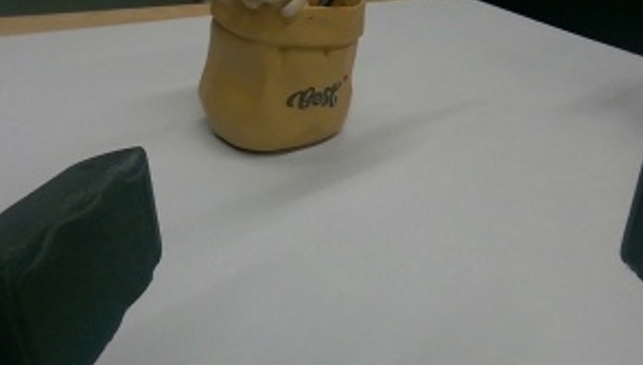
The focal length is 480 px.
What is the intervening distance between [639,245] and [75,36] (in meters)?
0.38

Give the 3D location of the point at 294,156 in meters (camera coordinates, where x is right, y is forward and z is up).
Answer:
(-0.014, 0.259, 0.014)

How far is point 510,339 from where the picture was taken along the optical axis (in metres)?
0.17

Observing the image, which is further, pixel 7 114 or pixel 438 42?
pixel 438 42

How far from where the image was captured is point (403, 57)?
422 mm

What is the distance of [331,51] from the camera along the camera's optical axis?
23.7cm

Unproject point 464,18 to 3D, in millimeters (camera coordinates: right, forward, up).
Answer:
(180, 584, 206)

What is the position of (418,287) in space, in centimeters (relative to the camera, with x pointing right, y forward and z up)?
(3.9, 18.8, -4.2)

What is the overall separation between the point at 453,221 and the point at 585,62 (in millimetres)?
372

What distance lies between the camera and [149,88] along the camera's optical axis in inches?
11.99

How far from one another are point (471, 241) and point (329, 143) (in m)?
0.10

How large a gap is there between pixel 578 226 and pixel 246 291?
0.567 ft

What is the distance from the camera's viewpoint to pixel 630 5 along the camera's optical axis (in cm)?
70.5

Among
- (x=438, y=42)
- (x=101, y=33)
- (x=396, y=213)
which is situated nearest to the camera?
(x=396, y=213)

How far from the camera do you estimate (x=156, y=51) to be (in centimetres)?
35.6

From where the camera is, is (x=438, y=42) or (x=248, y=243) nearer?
(x=248, y=243)

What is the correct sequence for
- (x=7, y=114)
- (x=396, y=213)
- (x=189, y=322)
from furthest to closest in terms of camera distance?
(x=7, y=114), (x=396, y=213), (x=189, y=322)

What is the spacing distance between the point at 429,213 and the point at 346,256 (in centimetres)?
5.6

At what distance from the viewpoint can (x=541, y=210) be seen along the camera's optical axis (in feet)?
0.81

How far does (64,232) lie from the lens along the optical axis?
6.5cm

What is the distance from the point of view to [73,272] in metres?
0.07

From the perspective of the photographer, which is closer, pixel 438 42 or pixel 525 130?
pixel 525 130

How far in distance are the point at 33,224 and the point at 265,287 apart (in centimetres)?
12.2
